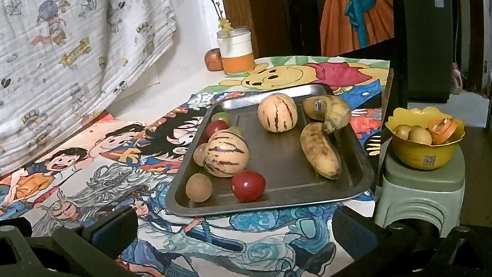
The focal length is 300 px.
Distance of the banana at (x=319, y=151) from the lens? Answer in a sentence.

Looking through the camera, the banana at (x=319, y=151) is about 287 millimetres away.

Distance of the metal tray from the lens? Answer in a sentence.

Looking through the camera, the metal tray is about 303 millimetres away.

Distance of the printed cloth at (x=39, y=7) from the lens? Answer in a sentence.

Looking through the camera, the printed cloth at (x=39, y=7) is about 401 millimetres away.

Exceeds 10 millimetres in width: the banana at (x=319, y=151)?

Yep

